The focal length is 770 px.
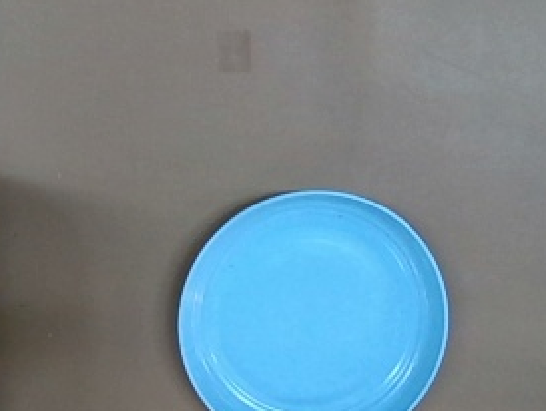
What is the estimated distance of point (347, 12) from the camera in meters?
0.569

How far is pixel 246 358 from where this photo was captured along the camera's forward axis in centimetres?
58.1

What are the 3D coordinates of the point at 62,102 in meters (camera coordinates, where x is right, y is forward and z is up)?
(-0.153, 0.550, 0.074)

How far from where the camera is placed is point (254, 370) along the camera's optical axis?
22.95 inches

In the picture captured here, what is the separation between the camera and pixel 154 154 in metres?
0.563

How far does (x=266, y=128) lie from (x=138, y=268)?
0.140 metres

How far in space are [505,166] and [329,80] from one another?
149mm

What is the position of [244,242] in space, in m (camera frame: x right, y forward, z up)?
(-0.022, 0.567, -0.027)

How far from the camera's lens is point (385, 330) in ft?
1.936

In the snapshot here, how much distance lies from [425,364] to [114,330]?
0.234 m

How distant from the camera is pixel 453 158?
1.940ft

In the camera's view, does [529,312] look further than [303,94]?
Yes

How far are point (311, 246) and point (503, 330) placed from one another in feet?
0.546

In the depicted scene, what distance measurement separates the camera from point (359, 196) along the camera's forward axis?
0.565 m

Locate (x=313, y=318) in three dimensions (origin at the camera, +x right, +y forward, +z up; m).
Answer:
(0.030, 0.585, -0.085)

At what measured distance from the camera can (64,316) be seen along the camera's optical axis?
1.865 feet

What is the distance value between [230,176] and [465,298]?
204mm

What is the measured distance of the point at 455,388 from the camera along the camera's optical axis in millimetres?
612

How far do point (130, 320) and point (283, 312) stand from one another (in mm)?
115
